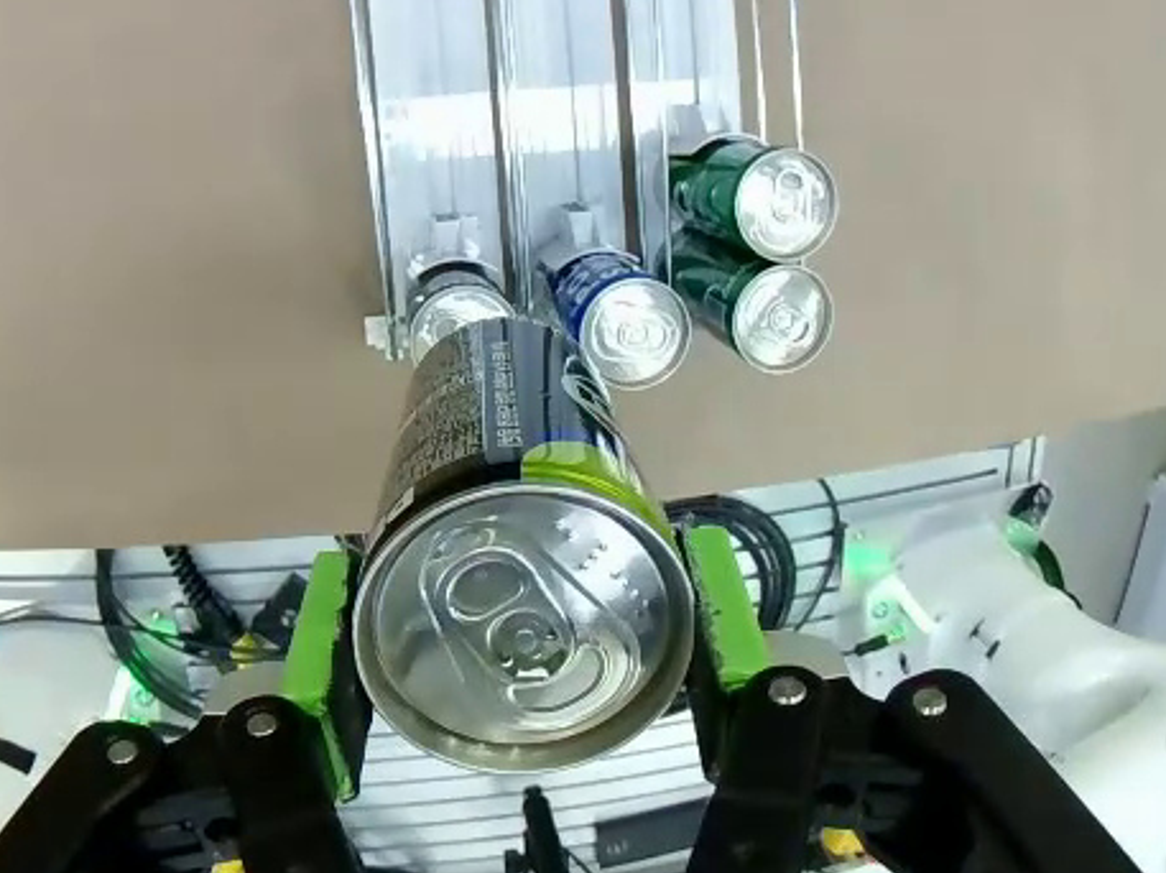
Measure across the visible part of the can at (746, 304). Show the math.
Physical size ~ 4.2 cm
Edge pixels: (733, 348), (760, 260)
Size in the image = sqrt((760 - 733)**2 + (348 - 260)**2) = 92 px
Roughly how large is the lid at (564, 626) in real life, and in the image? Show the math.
Physical size ~ 4.6 cm
Edge pixels: (355, 626), (690, 626)
Size in the image = 690 - 355 = 335 px
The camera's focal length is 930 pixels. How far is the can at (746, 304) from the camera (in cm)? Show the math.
Depth = focal length * physical size / size in the image = 930 * 4.2 / 92 = 42.5 cm
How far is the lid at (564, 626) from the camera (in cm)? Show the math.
Depth = focal length * physical size / size in the image = 930 * 4.6 / 335 = 12.8 cm
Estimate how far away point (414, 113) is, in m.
0.510
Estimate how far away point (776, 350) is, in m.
0.414
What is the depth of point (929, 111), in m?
0.539
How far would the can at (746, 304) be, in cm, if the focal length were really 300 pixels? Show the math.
Depth = focal length * physical size / size in the image = 300 * 4.2 / 92 = 13.7 cm
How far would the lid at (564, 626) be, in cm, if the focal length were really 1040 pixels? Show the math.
Depth = focal length * physical size / size in the image = 1040 * 4.6 / 335 = 14.3 cm
